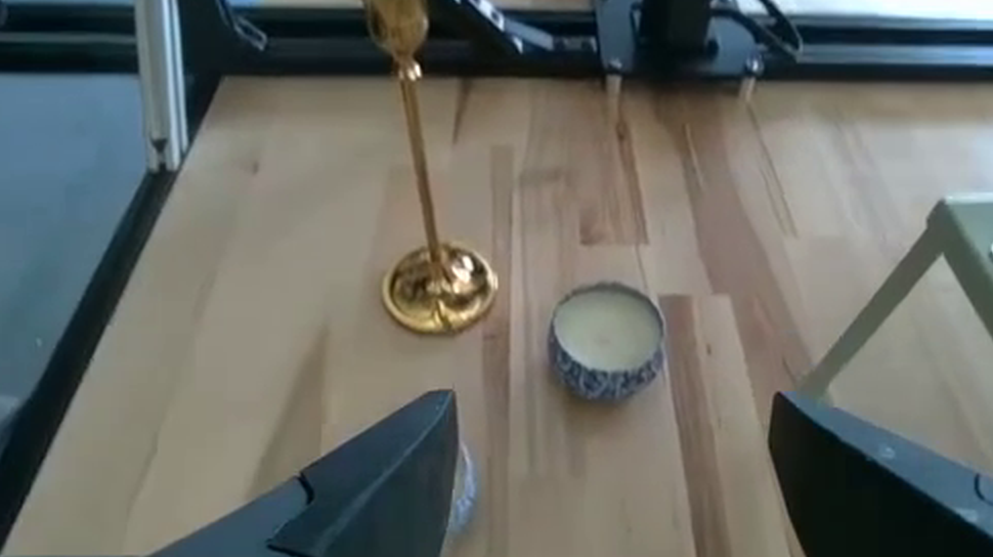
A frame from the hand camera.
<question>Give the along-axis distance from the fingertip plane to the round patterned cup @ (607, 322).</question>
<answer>22.6 cm</answer>
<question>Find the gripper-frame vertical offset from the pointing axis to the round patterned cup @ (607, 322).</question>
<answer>7.6 cm down</answer>
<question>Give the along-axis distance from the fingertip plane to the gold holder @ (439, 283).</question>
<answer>26.5 cm</answer>
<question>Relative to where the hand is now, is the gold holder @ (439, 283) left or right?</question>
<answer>left</answer>
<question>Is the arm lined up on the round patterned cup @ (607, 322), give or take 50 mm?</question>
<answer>nope</answer>
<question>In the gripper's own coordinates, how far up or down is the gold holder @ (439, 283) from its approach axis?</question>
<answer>6.8 cm down</answer>
